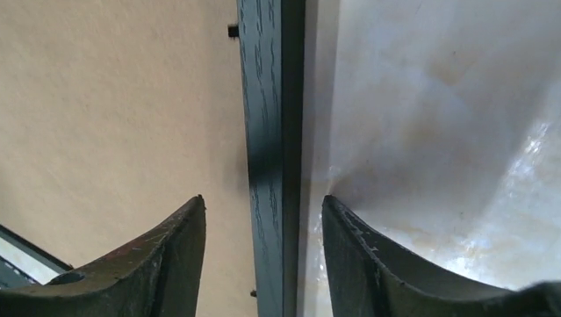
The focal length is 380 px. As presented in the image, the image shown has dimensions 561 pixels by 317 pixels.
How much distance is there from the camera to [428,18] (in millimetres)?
99

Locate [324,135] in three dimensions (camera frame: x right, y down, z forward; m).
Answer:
(0.015, -0.008, 0.134)

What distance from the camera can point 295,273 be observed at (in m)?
0.18

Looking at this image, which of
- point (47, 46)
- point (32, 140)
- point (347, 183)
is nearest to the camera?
point (347, 183)

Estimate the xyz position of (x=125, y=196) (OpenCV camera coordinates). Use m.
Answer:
(-0.094, 0.023, 0.229)

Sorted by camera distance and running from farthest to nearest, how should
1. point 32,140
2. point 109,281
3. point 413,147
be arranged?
point 32,140 → point 413,147 → point 109,281

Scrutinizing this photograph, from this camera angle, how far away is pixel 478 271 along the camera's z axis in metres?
0.13

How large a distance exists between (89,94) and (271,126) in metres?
0.11

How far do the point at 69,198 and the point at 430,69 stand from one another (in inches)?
10.29

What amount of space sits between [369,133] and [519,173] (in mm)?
44

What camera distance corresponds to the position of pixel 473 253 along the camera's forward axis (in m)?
0.13

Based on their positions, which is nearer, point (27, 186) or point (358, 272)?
point (358, 272)

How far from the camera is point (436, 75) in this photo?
10.5 centimetres

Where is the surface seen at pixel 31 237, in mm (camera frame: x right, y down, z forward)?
(-248, 78, 371)

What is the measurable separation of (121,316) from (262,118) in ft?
0.28

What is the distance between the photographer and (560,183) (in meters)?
0.10

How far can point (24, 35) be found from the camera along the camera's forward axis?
192 mm

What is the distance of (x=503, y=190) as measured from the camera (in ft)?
0.37

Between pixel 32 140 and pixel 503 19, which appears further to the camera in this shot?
pixel 32 140

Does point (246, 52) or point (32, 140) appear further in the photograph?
point (32, 140)

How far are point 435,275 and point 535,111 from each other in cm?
5.5

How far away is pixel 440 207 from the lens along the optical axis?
127 millimetres

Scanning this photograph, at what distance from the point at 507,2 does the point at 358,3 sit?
3.6 cm
